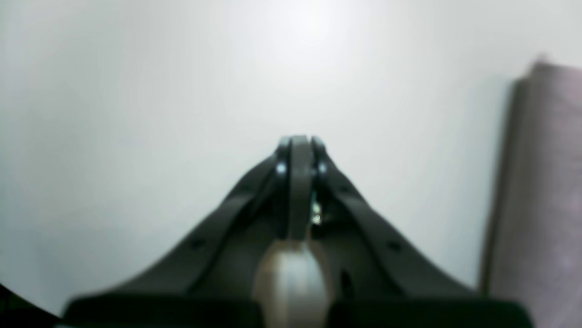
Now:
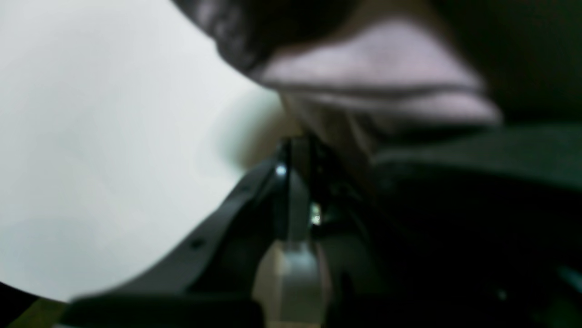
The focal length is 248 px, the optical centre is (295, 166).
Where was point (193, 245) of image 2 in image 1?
on the gripper
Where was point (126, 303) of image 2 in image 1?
on the gripper
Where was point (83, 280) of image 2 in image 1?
out of view
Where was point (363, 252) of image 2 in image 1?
on the gripper
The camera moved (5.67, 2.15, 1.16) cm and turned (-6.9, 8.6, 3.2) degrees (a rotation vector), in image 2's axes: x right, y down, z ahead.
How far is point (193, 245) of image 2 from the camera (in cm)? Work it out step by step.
In image 1: it moves with the camera, so can't triangulate
Depth by eye ≈ 6.2 cm
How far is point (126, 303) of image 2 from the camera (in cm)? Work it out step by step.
In image 1: it moves with the camera, so can't triangulate
Depth by eye ≈ 3.9 cm
